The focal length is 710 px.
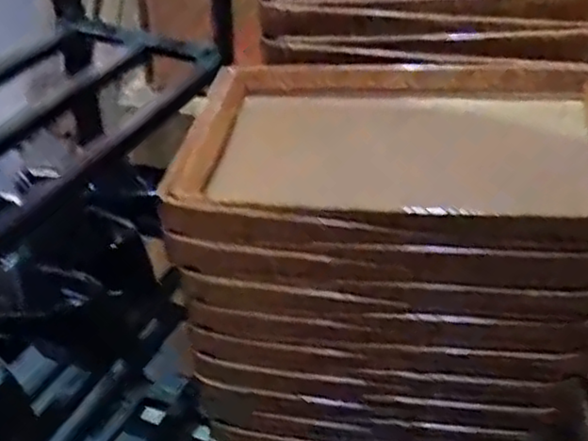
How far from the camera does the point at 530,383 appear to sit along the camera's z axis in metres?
0.61

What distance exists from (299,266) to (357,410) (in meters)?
0.20

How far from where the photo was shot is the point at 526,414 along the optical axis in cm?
64.4

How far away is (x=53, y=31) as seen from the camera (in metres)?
0.92

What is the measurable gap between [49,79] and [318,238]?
0.58 metres

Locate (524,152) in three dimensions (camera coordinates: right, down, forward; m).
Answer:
(0.176, -0.052, 0.537)

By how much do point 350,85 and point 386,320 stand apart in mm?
234

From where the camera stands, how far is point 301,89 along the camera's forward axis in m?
0.69

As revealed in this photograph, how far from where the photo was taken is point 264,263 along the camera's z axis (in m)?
0.56

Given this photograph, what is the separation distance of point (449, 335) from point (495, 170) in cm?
14.5

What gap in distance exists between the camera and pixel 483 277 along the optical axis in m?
0.54

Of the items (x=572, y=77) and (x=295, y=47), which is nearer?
(x=572, y=77)

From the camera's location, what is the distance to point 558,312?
55.0 centimetres

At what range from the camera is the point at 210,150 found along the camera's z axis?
0.61m

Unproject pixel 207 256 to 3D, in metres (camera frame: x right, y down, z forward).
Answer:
(-0.069, 0.029, 0.572)

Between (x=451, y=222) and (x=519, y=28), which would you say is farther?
(x=519, y=28)

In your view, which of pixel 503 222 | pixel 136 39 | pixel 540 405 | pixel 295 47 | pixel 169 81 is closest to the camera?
pixel 503 222

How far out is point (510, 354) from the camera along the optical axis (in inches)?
23.19

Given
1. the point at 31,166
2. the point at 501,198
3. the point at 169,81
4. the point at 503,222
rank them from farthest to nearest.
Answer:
the point at 169,81 → the point at 31,166 → the point at 501,198 → the point at 503,222

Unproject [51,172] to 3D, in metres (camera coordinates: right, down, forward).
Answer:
(-0.325, -0.064, 0.971)

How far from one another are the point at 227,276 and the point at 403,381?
0.19 m

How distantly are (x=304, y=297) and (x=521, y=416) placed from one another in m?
0.24

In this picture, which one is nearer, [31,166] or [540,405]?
[540,405]
